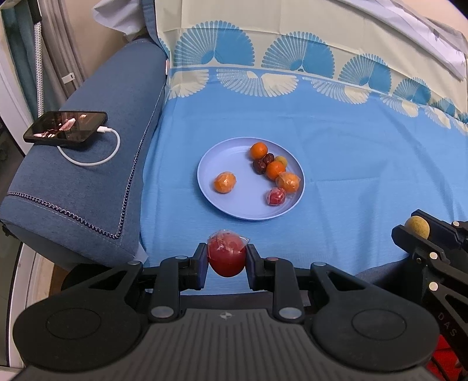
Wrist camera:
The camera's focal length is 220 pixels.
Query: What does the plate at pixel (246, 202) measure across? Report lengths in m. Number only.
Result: 0.196
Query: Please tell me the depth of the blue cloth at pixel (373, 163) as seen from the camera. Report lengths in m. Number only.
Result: 0.441
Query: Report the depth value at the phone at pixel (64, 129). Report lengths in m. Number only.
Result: 0.251
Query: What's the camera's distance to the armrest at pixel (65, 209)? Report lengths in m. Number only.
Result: 0.211
